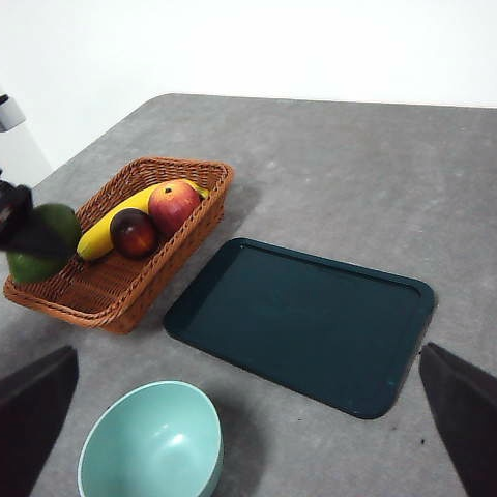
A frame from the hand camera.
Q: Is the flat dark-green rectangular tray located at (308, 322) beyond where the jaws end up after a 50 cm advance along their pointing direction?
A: No
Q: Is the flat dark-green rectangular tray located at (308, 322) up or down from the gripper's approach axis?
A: Down
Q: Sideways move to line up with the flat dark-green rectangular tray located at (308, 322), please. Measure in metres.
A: Right by 0.062 m
